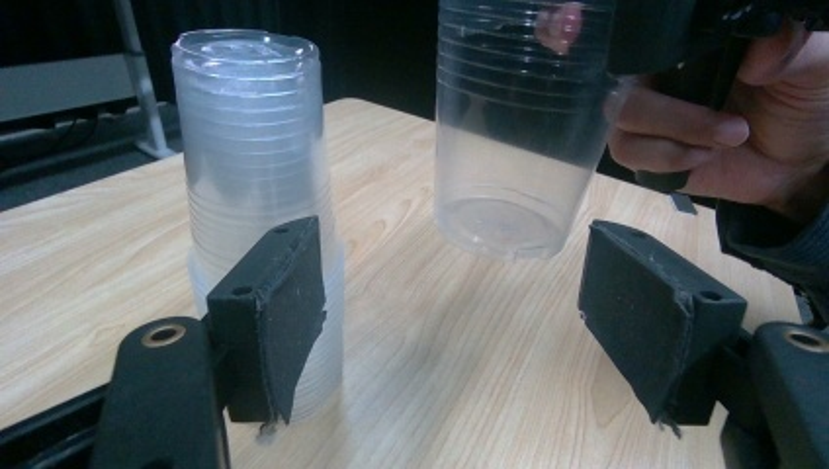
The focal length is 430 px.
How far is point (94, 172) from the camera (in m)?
1.518
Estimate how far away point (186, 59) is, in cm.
13.9
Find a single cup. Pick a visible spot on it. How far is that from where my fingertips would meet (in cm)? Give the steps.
Where the fingertips would meet: pixel (450, 262), depth ≈ 11.4 cm
Single cup: pixel (513, 147), depth ≈ 12.7 cm
Forward = object depth - fingertip depth = 12.7 - 11.4 = 1.3 cm
Right of the fingertips ≈ 2.0 cm
Down from the fingertips ≈ -3.4 cm
Distance = sqrt(forward^2 + right^2 + down^2) = sqrt(1.3^2 + 2.0^2 + (-3.4)^2) = 4.2 cm
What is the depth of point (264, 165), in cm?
15.1
